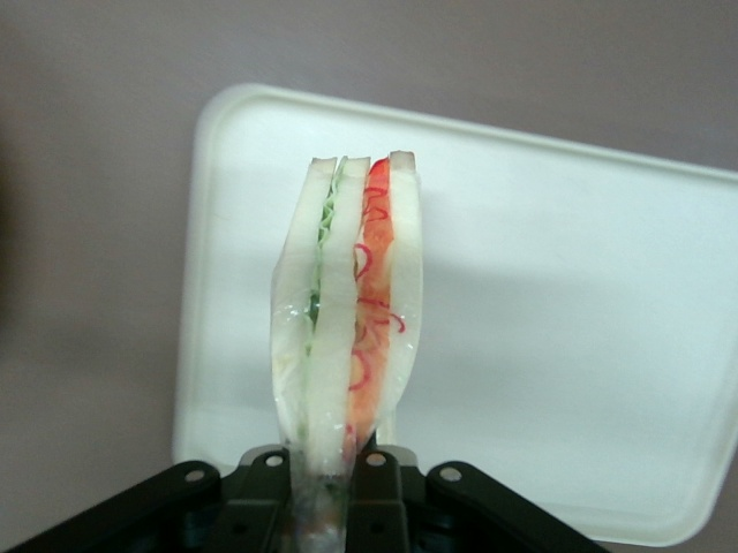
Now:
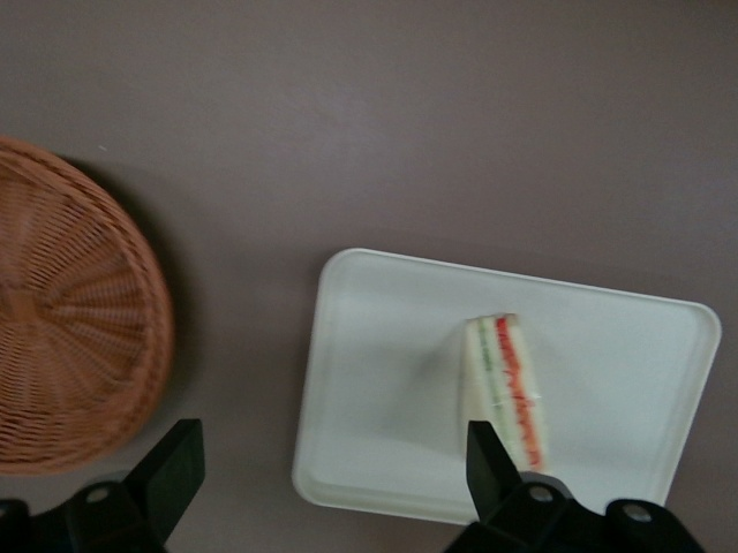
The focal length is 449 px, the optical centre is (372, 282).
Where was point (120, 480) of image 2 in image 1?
on the gripper
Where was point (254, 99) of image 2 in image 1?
out of view
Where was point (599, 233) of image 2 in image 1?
[636, 76]
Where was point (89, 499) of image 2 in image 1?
on the gripper
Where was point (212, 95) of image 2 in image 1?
out of view
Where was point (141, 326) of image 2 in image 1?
out of view
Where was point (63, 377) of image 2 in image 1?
out of view
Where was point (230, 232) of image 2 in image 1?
[56, 68]
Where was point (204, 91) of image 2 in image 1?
out of view
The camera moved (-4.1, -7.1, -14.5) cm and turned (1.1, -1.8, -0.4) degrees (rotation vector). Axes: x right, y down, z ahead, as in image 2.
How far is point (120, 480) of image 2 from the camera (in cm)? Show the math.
In image 1: it moves with the camera, so can't triangulate
Depth ≈ 11.1 cm
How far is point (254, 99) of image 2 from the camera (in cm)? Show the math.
In image 1: out of view, so can't triangulate
Depth ≈ 38.2 cm
